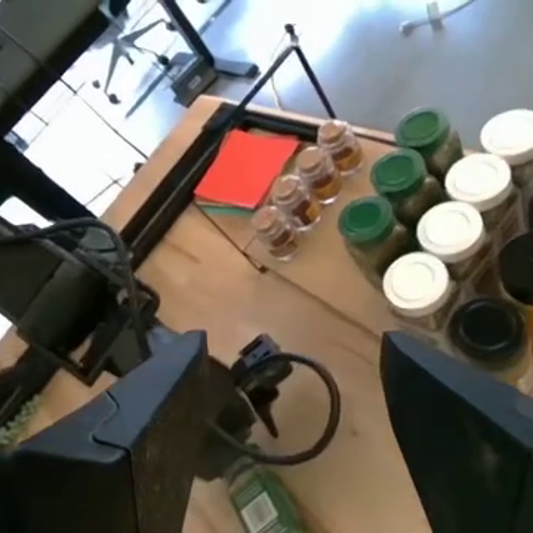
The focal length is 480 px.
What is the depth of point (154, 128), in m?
2.591
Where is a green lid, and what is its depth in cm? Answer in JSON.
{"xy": [366, 219], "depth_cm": 38.3}
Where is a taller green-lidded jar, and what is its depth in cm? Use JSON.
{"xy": [401, 182], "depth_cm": 38.2}
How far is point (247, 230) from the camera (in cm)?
66.4
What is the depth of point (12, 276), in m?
0.346
